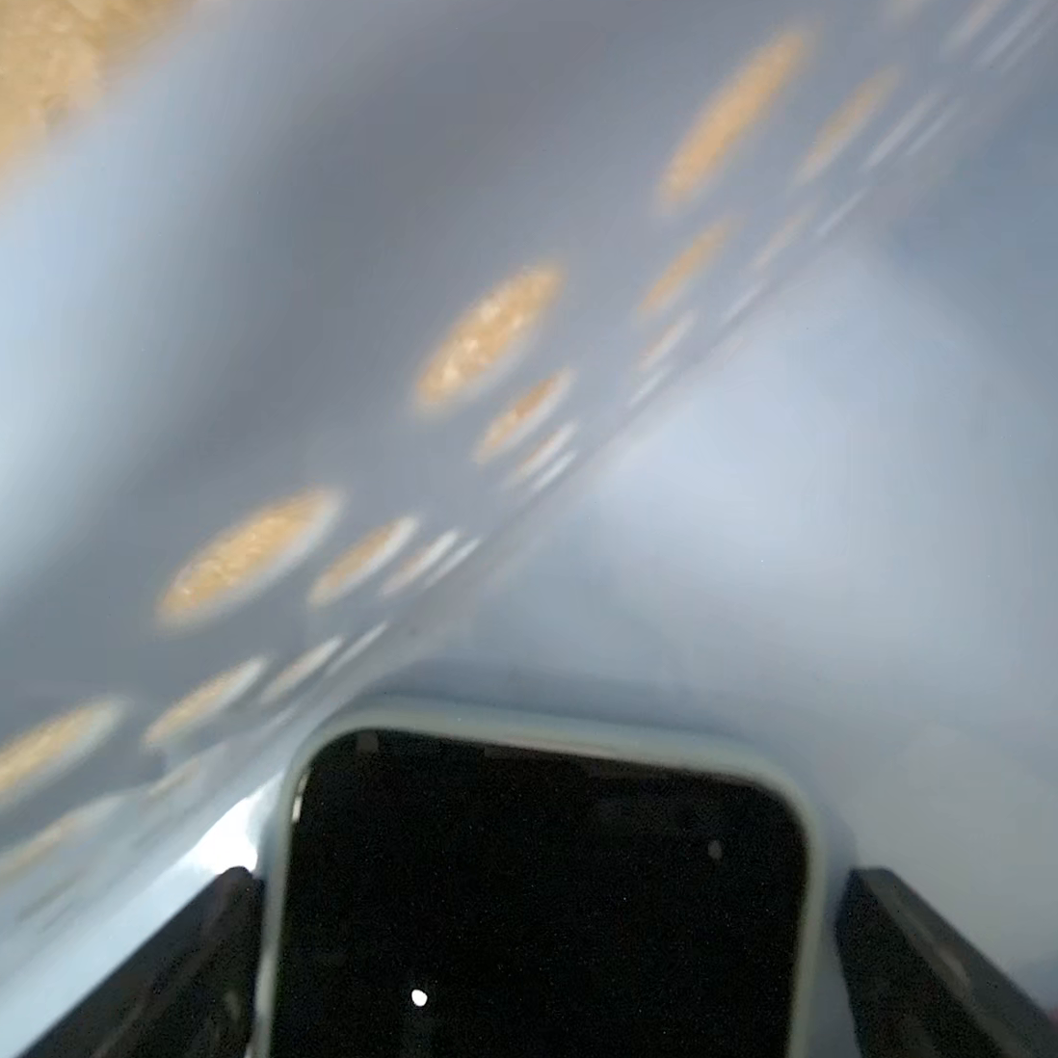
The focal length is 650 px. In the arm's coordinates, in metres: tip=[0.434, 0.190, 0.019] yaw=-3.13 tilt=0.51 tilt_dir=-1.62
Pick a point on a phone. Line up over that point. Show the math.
Phone: at (541, 936)
Spot straight below the gripper: (563, 913)
Gap right in the picture ≈ -0.003 m
Gap up in the picture ≈ 0.000 m
Picture right, in the arm's axes = (cos(yaw), sin(yaw)) = (cos(-3.13), sin(-3.13)) = (-1.000, -0.012)
Picture up, in the arm's axes = (-sin(yaw), cos(yaw)) = (0.012, -1.000)
Move = gap right × picture right + gap up × picture up = -0.003 × (-1.000, -0.012) + 0.000 × (0.012, -1.000) = (0.003, 0.000) m
New position = tip + move = (0.434, 0.190) + (0.003, 0.000) = (0.437, 0.190) m
Distance to move = √(0.003² + 0.000²) = 0.003 m
Lined up before the move (within 0.02 m)? 0.003 < 0.02, so yes
